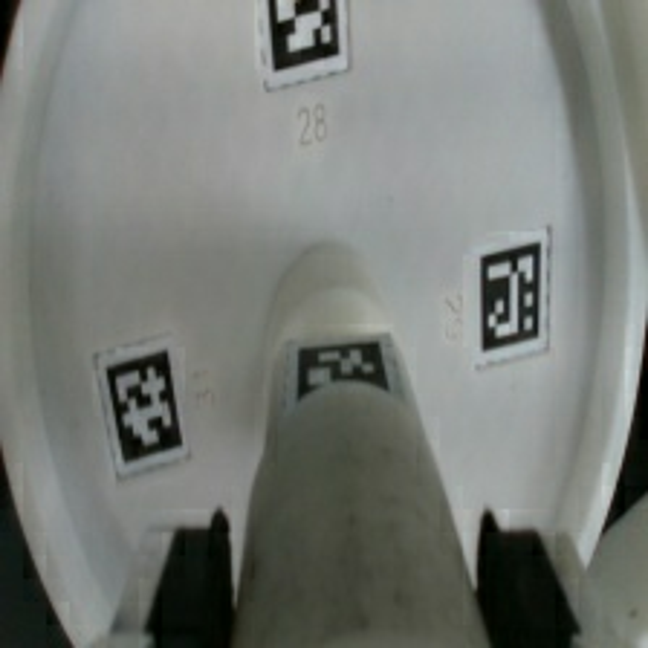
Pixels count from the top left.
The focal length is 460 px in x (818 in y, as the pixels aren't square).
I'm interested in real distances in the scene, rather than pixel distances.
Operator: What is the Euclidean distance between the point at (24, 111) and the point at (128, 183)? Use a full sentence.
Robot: Between the point at (24, 111) and the point at (128, 183), the distance is 2.8 cm.
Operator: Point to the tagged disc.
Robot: (175, 203)
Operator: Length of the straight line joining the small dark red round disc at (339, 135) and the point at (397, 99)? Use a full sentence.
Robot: I don't see the small dark red round disc anywhere in the frame.
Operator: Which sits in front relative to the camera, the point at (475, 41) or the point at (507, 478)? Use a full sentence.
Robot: For the point at (475, 41) versus the point at (507, 478), closer to the camera is the point at (475, 41).
